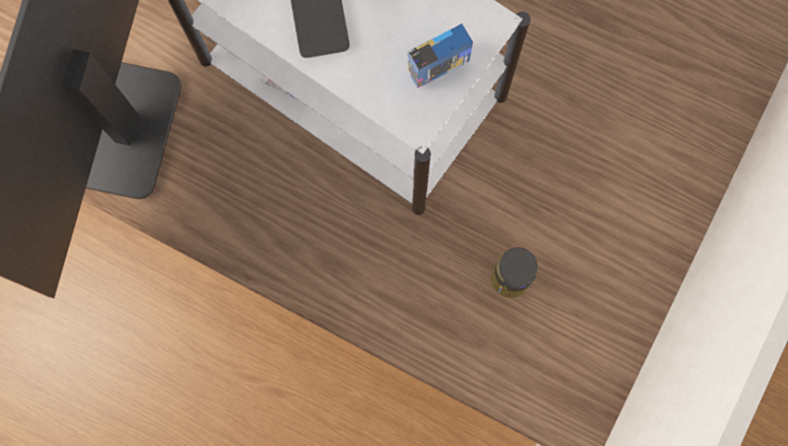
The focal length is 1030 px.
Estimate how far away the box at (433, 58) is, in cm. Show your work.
Actual span ≈ 9.4 cm
Edge pixels: (408, 72), (471, 39)
Span in pixels = √((471 - 408)² + (72 - 39)²) = 71 px
Distance = focal length · actual span / span in pixels = 1030 · 9.4 / 71 = 136.4 cm
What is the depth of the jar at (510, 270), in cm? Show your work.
Actual span ≈ 5.8 cm
Edge pixels: (496, 263), (532, 281)
Span in pixels = √((532 - 496)² + (281 - 263)²) = 40 px
Distance = focal length · actual span / span in pixels = 1030 · 5.8 / 40 = 149.3 cm
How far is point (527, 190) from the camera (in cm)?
166.9
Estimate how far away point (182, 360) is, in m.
2.452
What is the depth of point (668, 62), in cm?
171.4
